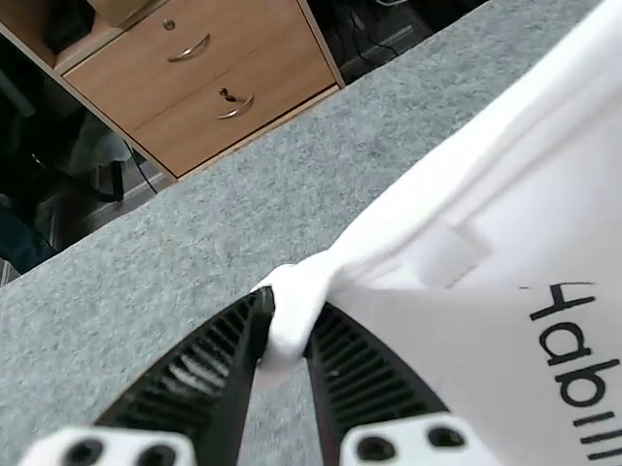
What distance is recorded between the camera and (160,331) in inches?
12.20

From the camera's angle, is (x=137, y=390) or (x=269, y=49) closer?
(x=137, y=390)

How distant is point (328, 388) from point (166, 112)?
1151 millimetres

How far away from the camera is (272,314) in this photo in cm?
12.0

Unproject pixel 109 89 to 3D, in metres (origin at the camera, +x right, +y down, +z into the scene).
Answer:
(-0.453, -0.332, 1.059)

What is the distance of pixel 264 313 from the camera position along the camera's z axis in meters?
0.118

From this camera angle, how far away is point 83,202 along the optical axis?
162.2cm

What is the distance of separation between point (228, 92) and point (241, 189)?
2.838 feet

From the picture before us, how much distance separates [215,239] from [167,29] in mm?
809

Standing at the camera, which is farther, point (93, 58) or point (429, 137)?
point (93, 58)

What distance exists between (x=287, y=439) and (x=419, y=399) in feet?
0.548

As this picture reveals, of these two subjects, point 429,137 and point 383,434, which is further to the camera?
point 429,137

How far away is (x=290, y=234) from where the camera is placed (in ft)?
0.952

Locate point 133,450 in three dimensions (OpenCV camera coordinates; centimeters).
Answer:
(-2.6, 3.5, 7.0)

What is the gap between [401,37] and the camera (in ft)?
4.035

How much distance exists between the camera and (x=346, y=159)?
29.1 centimetres

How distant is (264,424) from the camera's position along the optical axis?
0.240 m
